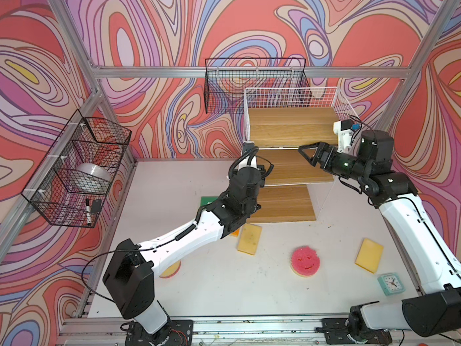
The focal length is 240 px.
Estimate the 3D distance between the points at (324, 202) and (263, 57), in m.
0.609
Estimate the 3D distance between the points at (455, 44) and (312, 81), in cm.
44.4
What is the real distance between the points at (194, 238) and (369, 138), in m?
0.440
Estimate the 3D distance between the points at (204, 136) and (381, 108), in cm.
81.4
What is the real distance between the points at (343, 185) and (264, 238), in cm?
43.5
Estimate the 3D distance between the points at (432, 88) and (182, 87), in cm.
92.3
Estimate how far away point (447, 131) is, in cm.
78.4
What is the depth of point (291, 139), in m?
0.723
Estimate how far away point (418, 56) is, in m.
0.887
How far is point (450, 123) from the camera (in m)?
0.770
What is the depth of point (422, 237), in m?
0.447
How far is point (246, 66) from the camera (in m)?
0.936
